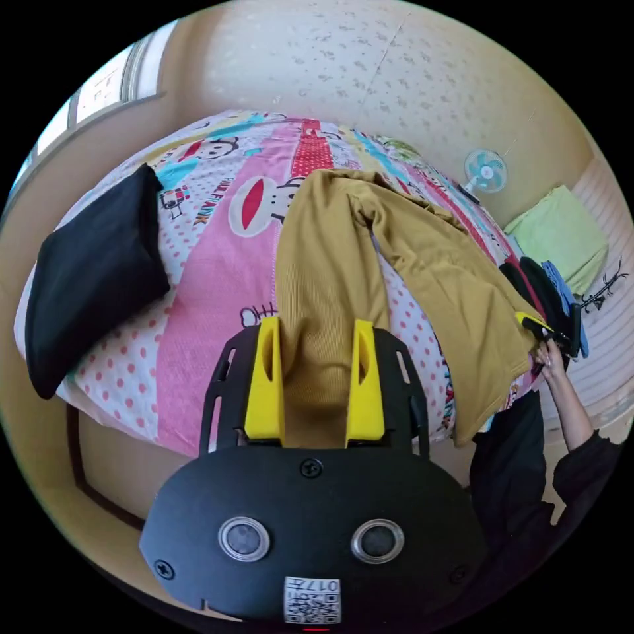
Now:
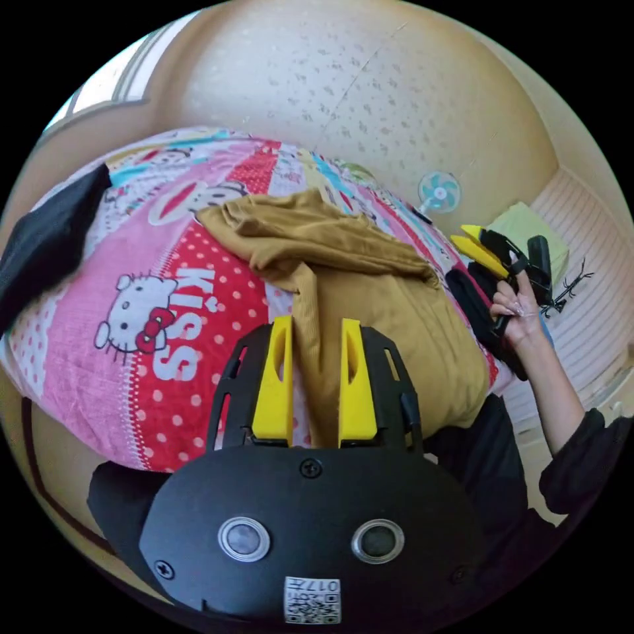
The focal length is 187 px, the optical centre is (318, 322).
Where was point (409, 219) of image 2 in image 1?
[459, 201]
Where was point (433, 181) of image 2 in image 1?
[479, 160]
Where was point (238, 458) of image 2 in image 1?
on the gripper
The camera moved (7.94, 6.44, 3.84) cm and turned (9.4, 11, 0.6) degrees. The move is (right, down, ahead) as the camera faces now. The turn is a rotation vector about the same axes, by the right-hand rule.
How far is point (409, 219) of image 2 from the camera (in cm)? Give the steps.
Match in image 1: (459, 201)
Lens distortion: too large to triangulate
Depth: about 88.0 cm
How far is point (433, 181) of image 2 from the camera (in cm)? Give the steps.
Match in image 1: (479, 160)
Lens distortion: too large to triangulate
Depth: about 101.5 cm
